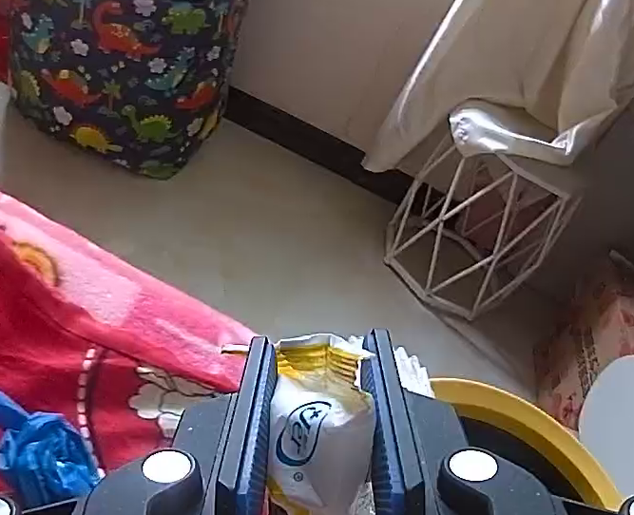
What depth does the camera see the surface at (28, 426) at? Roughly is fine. Close to 24 centimeters.
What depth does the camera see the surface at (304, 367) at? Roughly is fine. Close to 11 centimeters.
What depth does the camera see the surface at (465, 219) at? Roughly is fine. Close to 144 centimeters.
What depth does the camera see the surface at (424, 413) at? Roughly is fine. Close to 9 centimeters.
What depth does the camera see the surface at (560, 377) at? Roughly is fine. Close to 117 centimeters.
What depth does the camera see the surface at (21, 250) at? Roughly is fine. Close to 35 centimeters.
